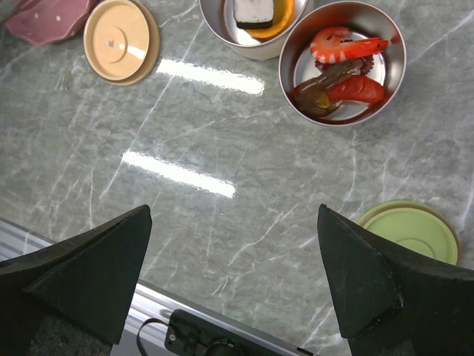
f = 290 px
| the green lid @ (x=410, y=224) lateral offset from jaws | Right by 19.3cm |
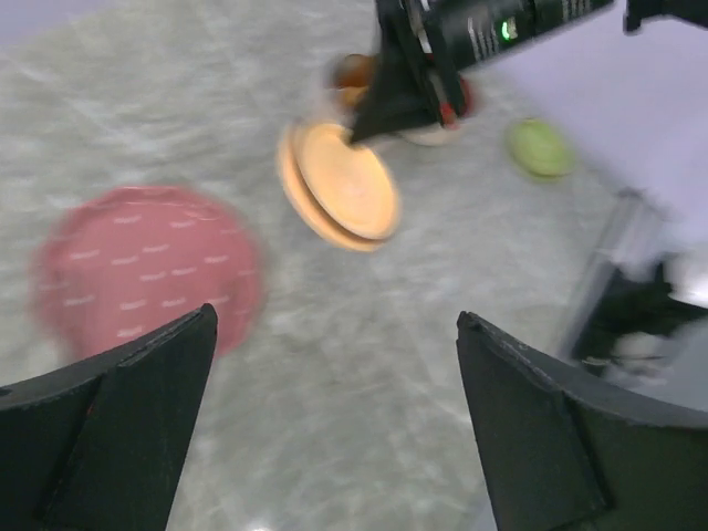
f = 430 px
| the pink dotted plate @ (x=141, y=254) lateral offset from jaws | Left by 20.3cm |
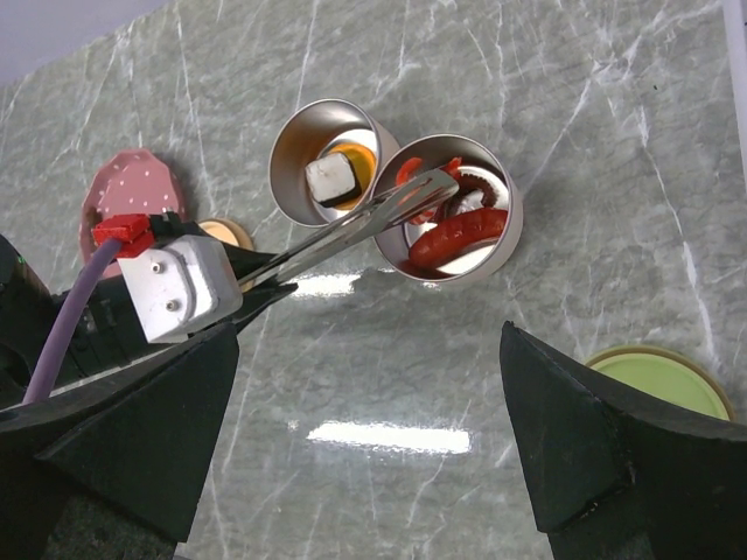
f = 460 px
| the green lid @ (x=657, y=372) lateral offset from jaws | Right by 20.4cm |
